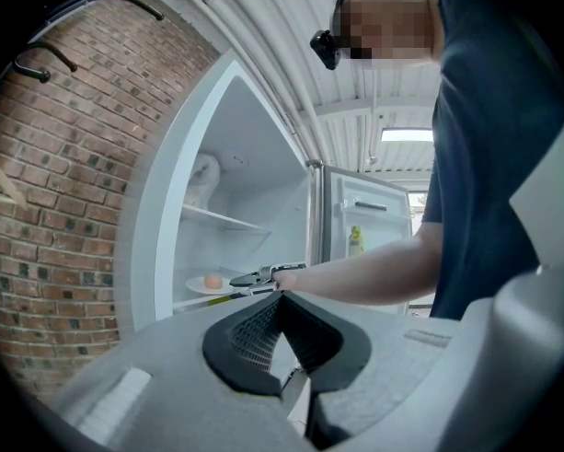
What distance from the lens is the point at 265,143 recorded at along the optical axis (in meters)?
0.36

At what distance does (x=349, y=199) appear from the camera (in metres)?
0.46

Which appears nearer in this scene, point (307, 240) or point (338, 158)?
point (307, 240)

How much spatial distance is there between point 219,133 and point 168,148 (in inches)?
10.31

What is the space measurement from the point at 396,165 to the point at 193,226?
11.321ft

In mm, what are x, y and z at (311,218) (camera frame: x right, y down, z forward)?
(109, -27, 505)

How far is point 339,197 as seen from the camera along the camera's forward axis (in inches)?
18.89

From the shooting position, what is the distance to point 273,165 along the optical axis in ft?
1.53

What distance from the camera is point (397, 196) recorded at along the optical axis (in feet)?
1.74

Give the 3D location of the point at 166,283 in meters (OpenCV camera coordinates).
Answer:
(-0.111, 0.055, 0.106)

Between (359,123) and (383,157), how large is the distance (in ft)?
3.30

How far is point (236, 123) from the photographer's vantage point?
0.28m

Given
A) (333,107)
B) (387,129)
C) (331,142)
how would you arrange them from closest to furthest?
(387,129) < (333,107) < (331,142)

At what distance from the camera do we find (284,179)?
0.55 metres

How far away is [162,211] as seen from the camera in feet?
0.34

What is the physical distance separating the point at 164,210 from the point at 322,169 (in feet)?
1.72

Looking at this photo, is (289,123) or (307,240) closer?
(307,240)

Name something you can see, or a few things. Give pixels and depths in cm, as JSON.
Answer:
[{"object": "plate", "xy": [197, 286], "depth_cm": 32.7}]
